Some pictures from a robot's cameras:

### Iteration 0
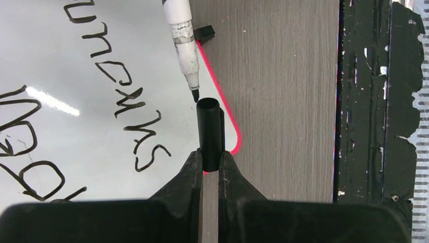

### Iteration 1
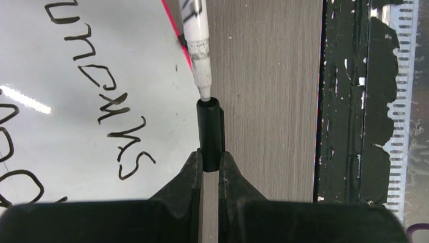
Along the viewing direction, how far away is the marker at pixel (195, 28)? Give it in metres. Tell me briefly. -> 0.101 m, roughly.
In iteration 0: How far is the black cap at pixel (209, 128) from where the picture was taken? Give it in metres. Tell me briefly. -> Maybe 0.122 m.
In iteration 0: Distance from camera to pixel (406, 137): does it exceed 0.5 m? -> No
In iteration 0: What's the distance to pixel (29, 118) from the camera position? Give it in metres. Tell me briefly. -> 0.214 m, roughly.
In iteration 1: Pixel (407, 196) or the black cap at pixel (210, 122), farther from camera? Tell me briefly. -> Pixel (407, 196), I'd say.
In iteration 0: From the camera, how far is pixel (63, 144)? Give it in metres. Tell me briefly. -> It's roughly 0.225 m from the lens.
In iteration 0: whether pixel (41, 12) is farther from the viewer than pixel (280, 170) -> No
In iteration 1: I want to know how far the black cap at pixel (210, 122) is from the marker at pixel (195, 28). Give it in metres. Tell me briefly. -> They're about 0.042 m apart.
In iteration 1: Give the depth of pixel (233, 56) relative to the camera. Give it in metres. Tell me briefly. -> I'd say 0.373 m.
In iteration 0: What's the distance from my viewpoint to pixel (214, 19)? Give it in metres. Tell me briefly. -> Estimated at 0.372 m.
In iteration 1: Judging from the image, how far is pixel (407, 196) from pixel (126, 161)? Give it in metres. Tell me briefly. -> Close to 0.394 m.
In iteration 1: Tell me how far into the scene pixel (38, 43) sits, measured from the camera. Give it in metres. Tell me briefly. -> Roughly 0.228 m from the viewpoint.
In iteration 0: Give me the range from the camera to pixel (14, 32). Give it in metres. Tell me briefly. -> Looks like 0.222 m.
